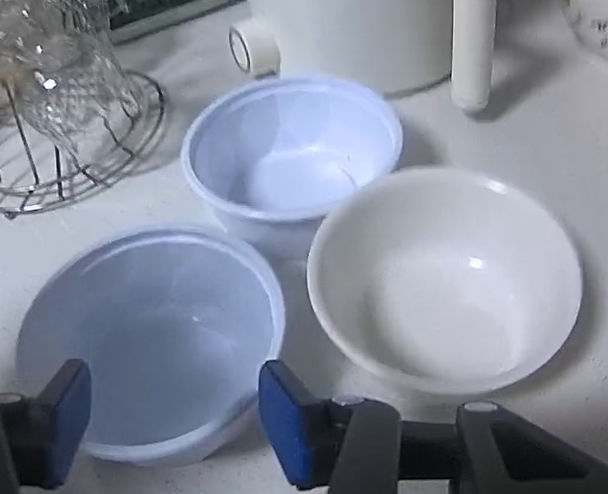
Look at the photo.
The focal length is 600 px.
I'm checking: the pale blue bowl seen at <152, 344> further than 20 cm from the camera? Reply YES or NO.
YES.
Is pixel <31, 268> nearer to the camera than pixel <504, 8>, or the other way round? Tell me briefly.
Looks like pixel <31, 268>.
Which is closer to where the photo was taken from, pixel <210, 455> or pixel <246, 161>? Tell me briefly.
That would be pixel <210, 455>.
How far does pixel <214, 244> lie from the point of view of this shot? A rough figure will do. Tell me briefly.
Roughly 28 cm.
